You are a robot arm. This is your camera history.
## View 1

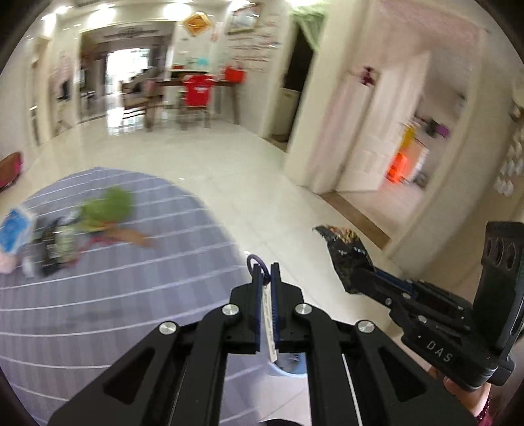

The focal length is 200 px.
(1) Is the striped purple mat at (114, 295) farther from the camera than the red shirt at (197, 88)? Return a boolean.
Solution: False
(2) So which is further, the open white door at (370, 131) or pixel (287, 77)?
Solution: Pixel (287, 77)
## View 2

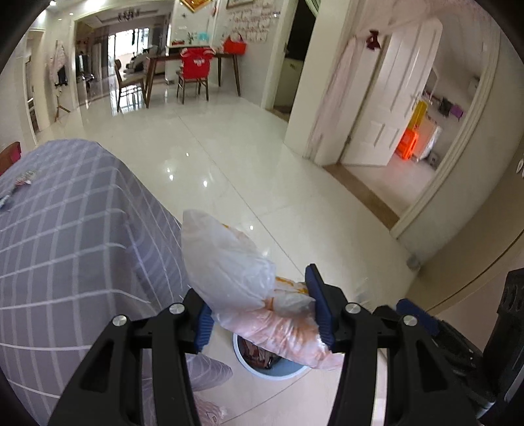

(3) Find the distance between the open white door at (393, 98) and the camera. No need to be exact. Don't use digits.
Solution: One hundred twenty-two centimetres
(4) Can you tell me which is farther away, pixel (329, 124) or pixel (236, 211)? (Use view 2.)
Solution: Pixel (329, 124)
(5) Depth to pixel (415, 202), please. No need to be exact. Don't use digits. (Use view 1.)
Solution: Two hundred thirty-seven centimetres
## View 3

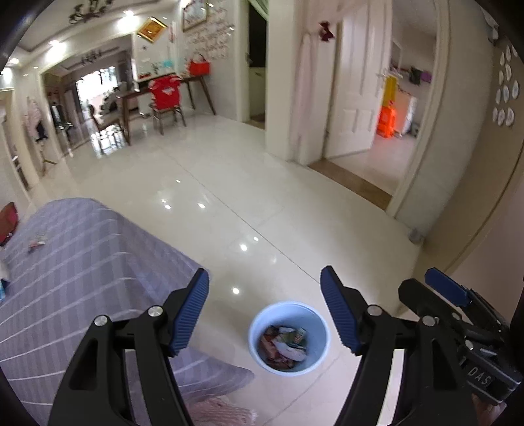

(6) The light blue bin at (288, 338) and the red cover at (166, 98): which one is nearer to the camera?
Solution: The light blue bin
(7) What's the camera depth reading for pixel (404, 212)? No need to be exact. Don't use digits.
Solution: One hundred twelve centimetres
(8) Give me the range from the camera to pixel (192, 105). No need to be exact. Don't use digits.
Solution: Two hundred ninety-seven centimetres
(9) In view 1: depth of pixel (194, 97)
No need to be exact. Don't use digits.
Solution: Two hundred ten centimetres
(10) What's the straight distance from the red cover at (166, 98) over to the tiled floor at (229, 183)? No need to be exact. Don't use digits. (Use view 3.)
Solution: One hundred sixty-six centimetres
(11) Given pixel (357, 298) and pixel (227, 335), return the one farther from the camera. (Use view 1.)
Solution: Pixel (357, 298)
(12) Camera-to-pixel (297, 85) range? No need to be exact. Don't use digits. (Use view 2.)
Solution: Two hundred twenty-eight centimetres
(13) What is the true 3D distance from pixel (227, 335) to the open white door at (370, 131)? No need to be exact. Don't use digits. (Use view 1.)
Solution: One hundred eighty-nine centimetres
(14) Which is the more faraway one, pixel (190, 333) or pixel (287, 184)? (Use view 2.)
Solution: Pixel (287, 184)
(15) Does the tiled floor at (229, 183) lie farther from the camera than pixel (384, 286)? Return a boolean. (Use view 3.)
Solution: True
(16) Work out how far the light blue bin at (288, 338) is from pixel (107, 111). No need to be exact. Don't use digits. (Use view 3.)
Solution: Six hundred twenty-four centimetres
